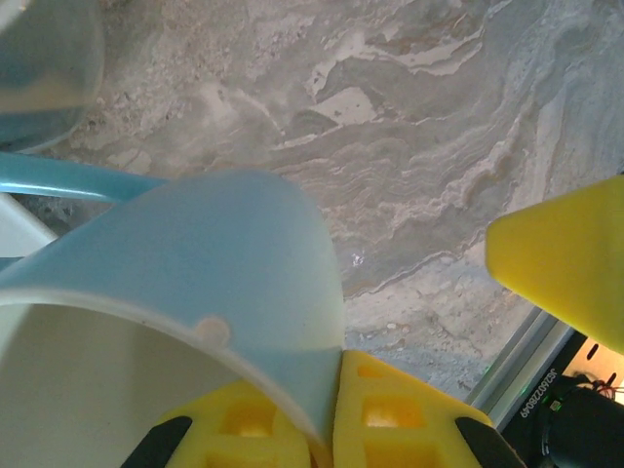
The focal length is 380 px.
Operator: Distance of the spot at pixel <91, 186> from the lens in cm? Tell me briefly.
Robot: The spot at pixel <91, 186> sits 11.9 cm from the camera.
Operator: In this picture, how far from the camera is the spot at pixel <180, 141> in cm? Tell me briefly.
Robot: The depth of the spot at pixel <180, 141> is 17.5 cm.
Operator: How far from the camera would you say the spot at pixel <179, 200> is in cm? Use a full sentence.
Robot: The range from the camera to the spot at pixel <179, 200> is 9.1 cm.
Operator: Verify: the spot at pixel <129, 135> has smaller depth from the camera than the spot at pixel <358, 65>.
Robot: yes
Operator: Compare the depth of the spot at pixel <287, 402> and the spot at pixel <359, 75>; which is closer to the camera? Use a full sentence.
Robot: Weighing the spot at pixel <287, 402> against the spot at pixel <359, 75> for camera distance, the nearer is the spot at pixel <287, 402>.
